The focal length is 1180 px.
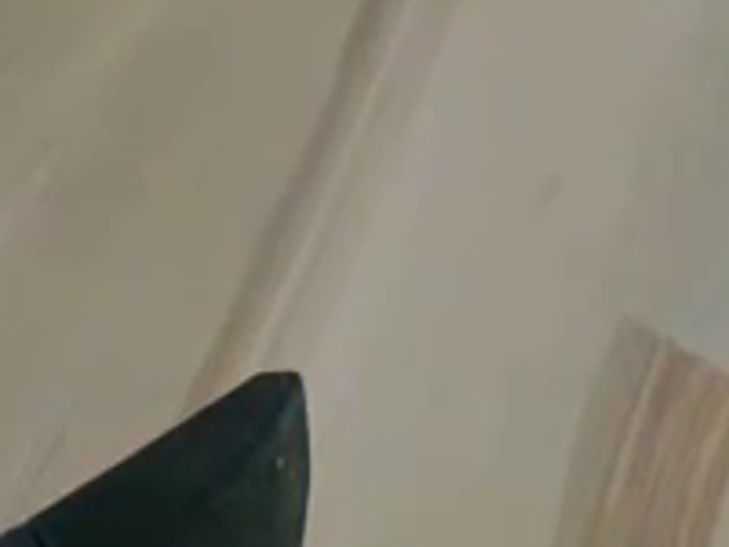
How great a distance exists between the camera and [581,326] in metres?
0.181

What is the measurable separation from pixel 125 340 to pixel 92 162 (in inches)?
1.03

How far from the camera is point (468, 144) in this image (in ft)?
0.622

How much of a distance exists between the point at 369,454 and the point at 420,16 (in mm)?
79

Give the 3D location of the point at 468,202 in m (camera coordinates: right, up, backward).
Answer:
(0.017, 0.011, -0.184)

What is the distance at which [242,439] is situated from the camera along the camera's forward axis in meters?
0.092

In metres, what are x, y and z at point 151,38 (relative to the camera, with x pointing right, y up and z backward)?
(-0.031, 0.035, -0.175)

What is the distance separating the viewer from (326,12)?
0.625 feet

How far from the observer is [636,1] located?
0.223m

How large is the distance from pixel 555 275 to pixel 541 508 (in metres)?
0.038

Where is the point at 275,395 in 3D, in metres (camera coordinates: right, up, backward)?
(-0.007, -0.010, -0.103)

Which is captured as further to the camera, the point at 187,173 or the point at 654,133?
the point at 654,133

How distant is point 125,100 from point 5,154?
1.9 centimetres

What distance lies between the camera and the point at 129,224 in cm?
16.0

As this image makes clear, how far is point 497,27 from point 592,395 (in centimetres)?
6.9

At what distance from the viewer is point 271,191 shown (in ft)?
0.562

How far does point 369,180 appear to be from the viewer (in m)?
0.179

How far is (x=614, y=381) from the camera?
0.589ft
